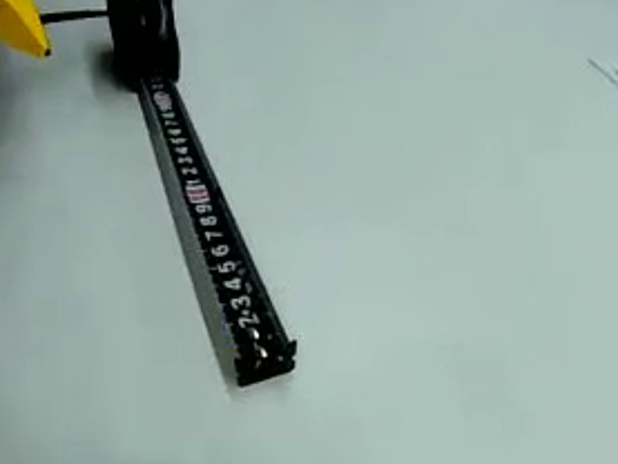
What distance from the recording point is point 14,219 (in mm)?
232

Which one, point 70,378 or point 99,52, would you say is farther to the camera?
point 99,52

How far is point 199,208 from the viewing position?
23.4 cm

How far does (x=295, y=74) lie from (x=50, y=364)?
24.6 cm

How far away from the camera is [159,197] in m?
0.245

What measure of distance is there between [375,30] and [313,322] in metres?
0.281

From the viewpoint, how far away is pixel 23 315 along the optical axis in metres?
0.195

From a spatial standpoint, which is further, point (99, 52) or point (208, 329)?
point (99, 52)

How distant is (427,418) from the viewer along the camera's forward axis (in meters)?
0.178

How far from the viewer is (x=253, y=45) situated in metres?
0.349

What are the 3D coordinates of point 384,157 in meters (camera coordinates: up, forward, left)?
(0.044, 0.273, -0.045)

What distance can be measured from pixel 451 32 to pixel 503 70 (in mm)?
66

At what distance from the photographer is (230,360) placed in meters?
0.189

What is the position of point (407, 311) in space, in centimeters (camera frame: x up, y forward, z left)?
(-3.6, 20.9, -4.5)

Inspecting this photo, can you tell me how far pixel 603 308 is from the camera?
0.704ft

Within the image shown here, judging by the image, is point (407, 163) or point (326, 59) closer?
point (407, 163)

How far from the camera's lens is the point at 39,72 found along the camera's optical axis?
33.2 cm

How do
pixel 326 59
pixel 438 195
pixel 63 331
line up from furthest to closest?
pixel 326 59, pixel 438 195, pixel 63 331

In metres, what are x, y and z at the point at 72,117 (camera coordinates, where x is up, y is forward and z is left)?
(0.081, 0.291, 0.162)

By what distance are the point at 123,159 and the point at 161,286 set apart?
9.8cm

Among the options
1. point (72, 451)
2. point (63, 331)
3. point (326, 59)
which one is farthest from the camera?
point (326, 59)

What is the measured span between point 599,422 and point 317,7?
390mm

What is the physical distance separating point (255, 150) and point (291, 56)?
0.111m
